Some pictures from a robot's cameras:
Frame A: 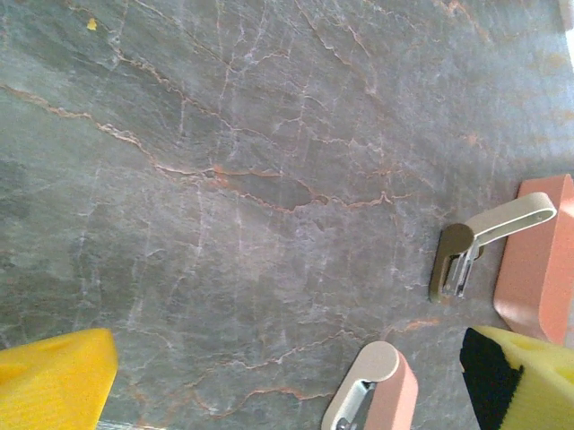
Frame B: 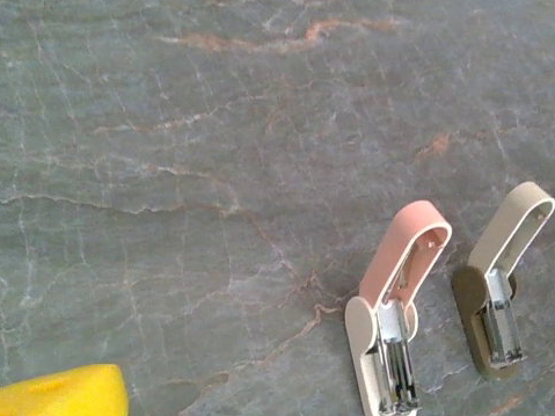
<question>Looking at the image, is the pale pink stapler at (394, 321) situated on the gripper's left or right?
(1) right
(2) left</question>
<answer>(1)</answer>
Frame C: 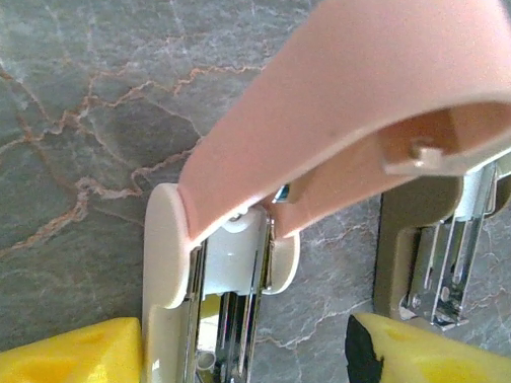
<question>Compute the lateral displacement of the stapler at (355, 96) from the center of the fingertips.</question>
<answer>Right by 10mm.</answer>
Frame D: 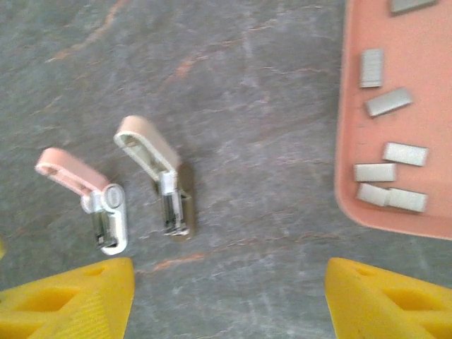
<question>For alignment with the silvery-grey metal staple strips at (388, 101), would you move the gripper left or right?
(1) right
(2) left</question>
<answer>(1)</answer>
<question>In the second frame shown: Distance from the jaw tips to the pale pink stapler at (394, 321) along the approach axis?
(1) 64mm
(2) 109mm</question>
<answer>(2)</answer>
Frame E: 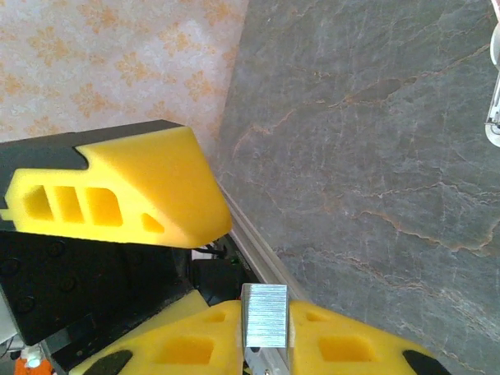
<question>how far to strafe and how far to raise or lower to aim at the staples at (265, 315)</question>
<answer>Left by 1mm, up by 6mm.</answer>
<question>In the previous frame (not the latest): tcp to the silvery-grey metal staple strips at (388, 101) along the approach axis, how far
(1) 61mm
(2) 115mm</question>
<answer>(2)</answer>
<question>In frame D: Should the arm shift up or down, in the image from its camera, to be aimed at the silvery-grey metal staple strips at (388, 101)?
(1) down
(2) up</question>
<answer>(2)</answer>
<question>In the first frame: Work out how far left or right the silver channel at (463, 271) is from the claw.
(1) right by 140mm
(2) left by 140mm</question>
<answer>(1)</answer>
